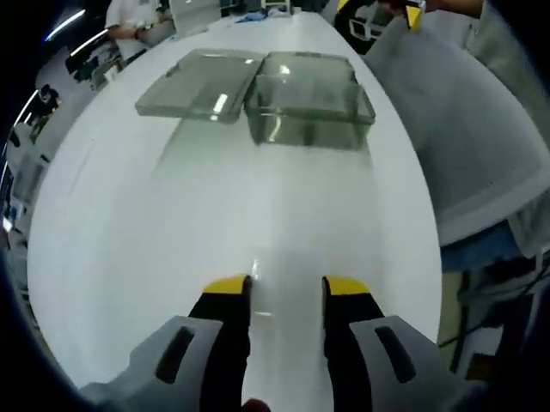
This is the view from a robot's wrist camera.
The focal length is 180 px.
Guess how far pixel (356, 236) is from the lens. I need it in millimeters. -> It's about 140 mm away.
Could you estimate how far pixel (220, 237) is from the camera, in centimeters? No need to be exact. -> That's 14 cm.
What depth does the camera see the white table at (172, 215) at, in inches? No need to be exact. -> Roughly 6 in from the viewpoint.
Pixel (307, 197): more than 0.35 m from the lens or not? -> no
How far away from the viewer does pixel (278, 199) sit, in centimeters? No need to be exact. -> 15 cm.
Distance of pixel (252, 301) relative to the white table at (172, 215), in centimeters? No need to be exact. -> approx 11 cm
